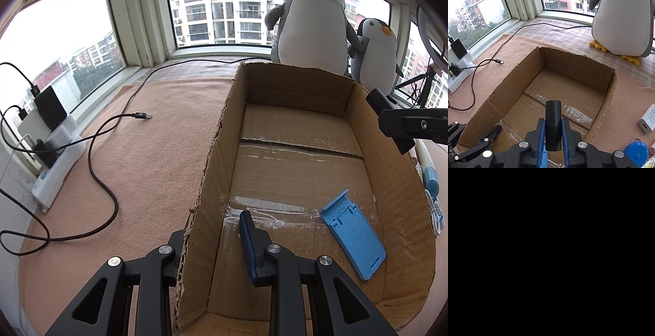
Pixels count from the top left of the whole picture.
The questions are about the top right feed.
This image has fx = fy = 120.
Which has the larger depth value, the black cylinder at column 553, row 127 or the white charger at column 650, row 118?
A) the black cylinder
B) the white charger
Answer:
B
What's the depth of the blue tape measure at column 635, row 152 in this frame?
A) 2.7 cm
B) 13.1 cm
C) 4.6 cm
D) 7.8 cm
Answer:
B
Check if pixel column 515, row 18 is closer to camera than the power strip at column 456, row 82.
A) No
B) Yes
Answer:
A
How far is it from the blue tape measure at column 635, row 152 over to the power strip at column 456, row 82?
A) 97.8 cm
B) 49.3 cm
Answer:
B
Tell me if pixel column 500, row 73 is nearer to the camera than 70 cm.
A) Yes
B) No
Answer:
A
